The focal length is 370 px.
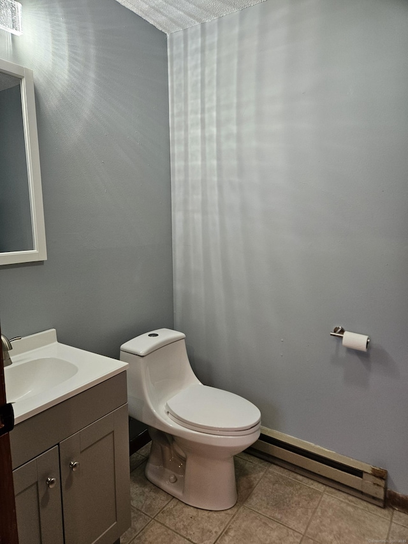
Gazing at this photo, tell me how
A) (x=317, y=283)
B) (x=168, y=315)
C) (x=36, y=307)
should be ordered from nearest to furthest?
(x=36, y=307)
(x=317, y=283)
(x=168, y=315)

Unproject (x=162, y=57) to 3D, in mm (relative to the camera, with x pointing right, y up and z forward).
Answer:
(-235, 1222, 2105)

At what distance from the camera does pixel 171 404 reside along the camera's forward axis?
177cm

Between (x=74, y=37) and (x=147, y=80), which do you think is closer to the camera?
(x=74, y=37)

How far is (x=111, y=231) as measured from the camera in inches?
73.9

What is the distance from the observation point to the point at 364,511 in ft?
5.59

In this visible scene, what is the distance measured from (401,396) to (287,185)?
1.12 metres

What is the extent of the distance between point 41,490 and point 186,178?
5.46 feet

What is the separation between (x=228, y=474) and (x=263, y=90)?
6.15 feet

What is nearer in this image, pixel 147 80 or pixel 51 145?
pixel 51 145

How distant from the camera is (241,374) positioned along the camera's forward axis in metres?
2.13

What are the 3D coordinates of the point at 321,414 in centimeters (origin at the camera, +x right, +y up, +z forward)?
(60, -73, 188)

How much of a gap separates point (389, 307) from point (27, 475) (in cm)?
152

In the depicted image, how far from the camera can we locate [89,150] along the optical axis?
5.67 ft

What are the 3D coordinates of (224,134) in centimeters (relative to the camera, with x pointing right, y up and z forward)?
(11, 75, 201)

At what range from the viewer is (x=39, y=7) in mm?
1450

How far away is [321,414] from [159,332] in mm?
944

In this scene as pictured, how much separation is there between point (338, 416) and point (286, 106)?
1.55m

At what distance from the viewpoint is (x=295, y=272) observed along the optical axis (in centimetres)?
187

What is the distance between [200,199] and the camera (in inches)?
84.7

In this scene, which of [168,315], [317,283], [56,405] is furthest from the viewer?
[168,315]

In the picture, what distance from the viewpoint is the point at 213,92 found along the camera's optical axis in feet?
6.61

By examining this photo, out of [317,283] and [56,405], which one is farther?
[317,283]
